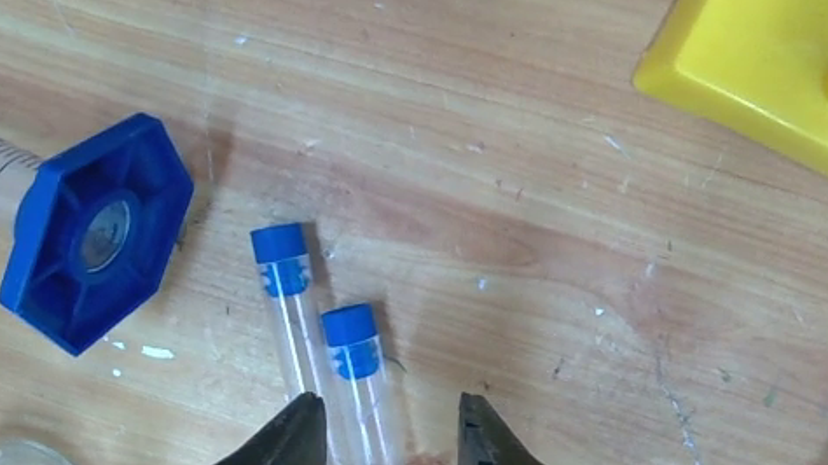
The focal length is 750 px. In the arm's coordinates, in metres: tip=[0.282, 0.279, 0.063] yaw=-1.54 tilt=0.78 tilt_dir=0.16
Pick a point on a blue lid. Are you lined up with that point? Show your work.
Blue lid: at (282, 238)
Where the gripper would land if it went straight down: (420, 376)
Gap right in the picture ≈ -0.032 m
Gap up in the picture ≈ 0.035 m
Picture right, in the arm's axes = (cos(yaw), sin(yaw)) = (cos(-1.54), sin(-1.54)) = (0.031, -1.000)
Picture up, in the arm's axes = (-sin(yaw), cos(yaw)) = (1.000, 0.031)
Move = gap right × picture right + gap up × picture up = -0.032 × (0.031, -1.000) + 0.035 × (1.000, 0.031) = (0.034, 0.033) m
New position = tip + move = (0.282, 0.279) + (0.034, 0.033) = (0.316, 0.312) m
Distance to move = √(0.034² + 0.033²) = 0.047 m
Lined up (within 0.02 m)? 0.047 ≥ 0.02, so no
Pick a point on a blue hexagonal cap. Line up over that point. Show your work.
Blue hexagonal cap: at (102, 215)
Where the gripper would land if it went straight down: (420, 376)
Gap right in the picture ≈ -0.067 m
Gap up in the picture ≈ 0.040 m
Picture right, in the arm's axes = (cos(yaw), sin(yaw)) = (cos(-1.54), sin(-1.54)) = (0.031, -1.000)
Picture up, in the arm's axes = (-sin(yaw), cos(yaw)) = (1.000, 0.031)
Move = gap right × picture right + gap up × picture up = -0.067 × (0.031, -1.000) + 0.040 × (1.000, 0.031) = (0.038, 0.068) m
New position = tip + move = (0.282, 0.279) + (0.038, 0.068) = (0.320, 0.347) m
Distance to move = √(0.038² + 0.068²) = 0.078 m
Lined up to begin with (within 0.02 m)? 0.078 ≥ 0.02, so no
